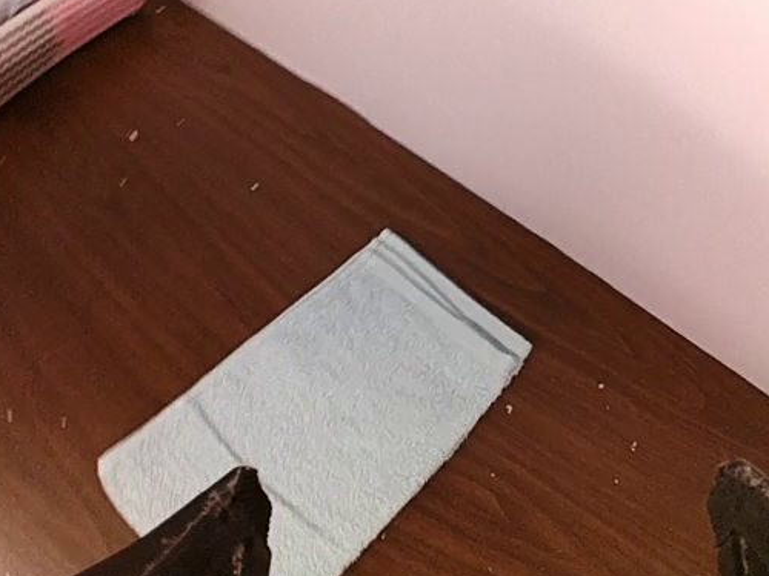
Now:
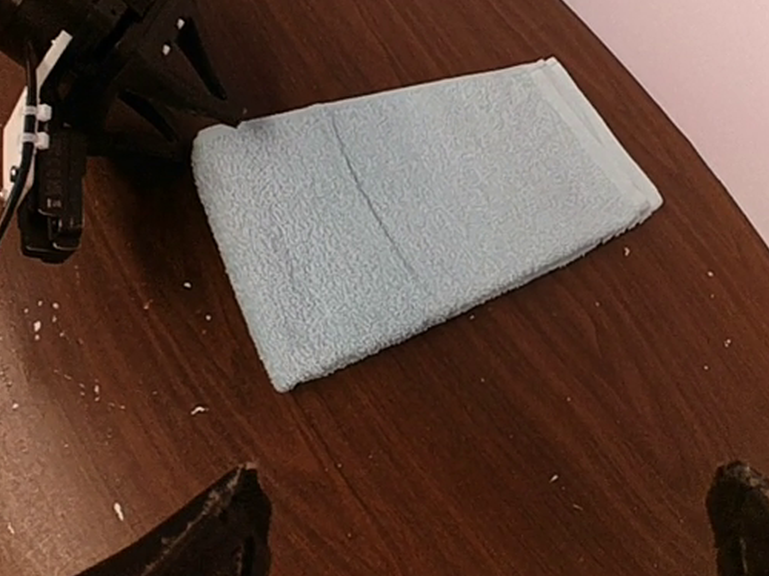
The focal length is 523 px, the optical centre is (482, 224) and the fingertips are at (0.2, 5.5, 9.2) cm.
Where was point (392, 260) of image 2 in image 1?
[297, 525]
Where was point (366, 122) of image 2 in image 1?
[228, 398]
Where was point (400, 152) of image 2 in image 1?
[268, 418]
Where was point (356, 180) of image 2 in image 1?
[241, 462]
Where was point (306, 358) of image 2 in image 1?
out of view
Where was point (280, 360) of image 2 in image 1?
out of view
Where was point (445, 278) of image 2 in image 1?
[346, 526]
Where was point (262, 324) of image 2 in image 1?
out of view
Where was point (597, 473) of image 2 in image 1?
out of view
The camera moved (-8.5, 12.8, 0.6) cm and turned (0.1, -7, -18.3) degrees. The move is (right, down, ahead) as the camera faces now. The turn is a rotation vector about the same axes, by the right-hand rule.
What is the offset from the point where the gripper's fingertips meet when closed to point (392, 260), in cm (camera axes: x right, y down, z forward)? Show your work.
Match in image 1: (297, 525)
Lens distortion: too large to triangulate
Depth: about 28.4 cm
Right of the camera = (x - centre x) * depth / focal length = (392 - 482) * 28.4 / 523 = -4.9 cm
Down from the camera = (y - centre y) * depth / focal length = (260 - 224) * 28.4 / 523 = 2.0 cm
Offset = (right, down, depth) - fingertips = (-4.9, 2.0, 28.4) - (0.2, 5.5, 9.2) = (-5.1, -3.5, 19.2) cm
Between the fingers? no
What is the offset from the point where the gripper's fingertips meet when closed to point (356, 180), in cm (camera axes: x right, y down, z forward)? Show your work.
Match in image 1: (241, 462)
Lens distortion: too large to triangulate
Depth: about 29.9 cm
Right of the camera: about -7.4 cm
Down from the camera: about -2.6 cm
Offset = (right, down, depth) - fingertips = (-7.4, -2.6, 29.9) - (0.2, 5.5, 9.2) = (-7.6, -8.1, 20.7) cm
Between the fingers? no
